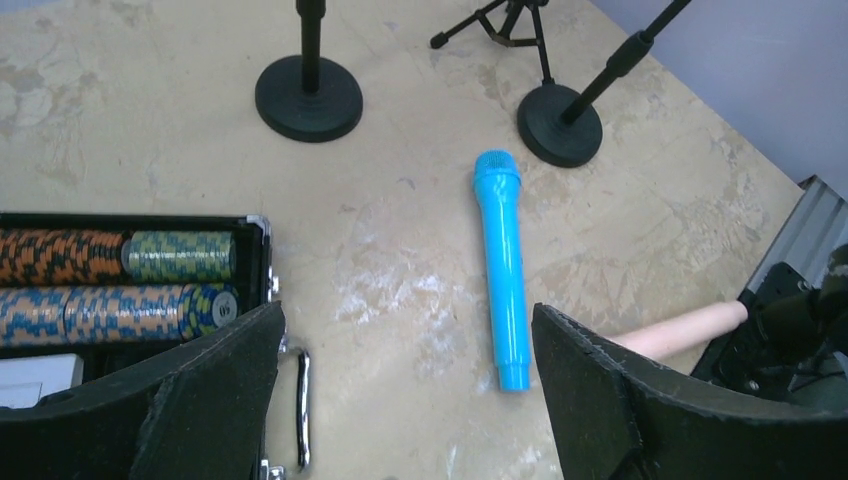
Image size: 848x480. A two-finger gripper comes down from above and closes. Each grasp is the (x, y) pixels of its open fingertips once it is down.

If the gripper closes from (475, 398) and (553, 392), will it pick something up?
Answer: No

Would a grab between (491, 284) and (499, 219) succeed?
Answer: No

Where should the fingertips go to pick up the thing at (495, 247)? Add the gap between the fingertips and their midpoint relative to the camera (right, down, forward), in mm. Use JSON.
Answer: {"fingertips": [[459, 246], [529, 254]], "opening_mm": 74, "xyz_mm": [64, 7, 425]}

